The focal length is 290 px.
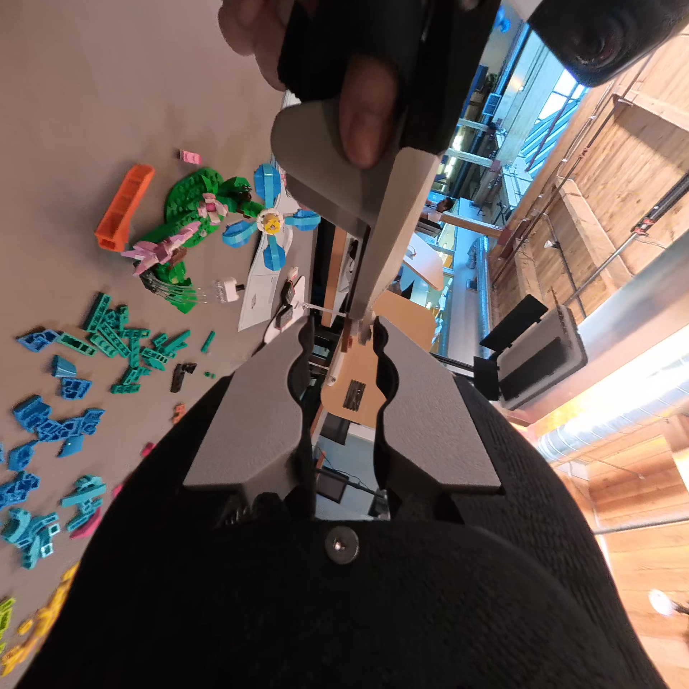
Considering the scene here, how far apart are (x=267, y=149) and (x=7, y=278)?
0.331 meters

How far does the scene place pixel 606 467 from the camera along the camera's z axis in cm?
278.3

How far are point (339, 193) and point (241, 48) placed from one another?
0.074 meters

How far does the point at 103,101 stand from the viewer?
18.9 cm

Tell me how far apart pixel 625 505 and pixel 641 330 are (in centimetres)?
159.7

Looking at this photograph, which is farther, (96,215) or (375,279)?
(96,215)

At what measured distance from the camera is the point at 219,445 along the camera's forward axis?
72 millimetres

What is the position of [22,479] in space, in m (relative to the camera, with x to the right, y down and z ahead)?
(-0.238, 0.099, 0.213)

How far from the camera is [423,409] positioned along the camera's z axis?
82 millimetres

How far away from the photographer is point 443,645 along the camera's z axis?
4.0 cm

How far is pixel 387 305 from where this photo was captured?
0.744 metres

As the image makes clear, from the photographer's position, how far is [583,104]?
14.570 feet

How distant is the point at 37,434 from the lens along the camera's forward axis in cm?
21.8

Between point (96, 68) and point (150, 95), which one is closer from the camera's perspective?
point (96, 68)

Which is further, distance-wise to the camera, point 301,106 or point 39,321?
point 39,321

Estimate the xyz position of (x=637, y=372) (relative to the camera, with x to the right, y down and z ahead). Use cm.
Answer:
(200.2, 19.0, 197.3)

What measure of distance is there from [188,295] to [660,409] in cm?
256.6
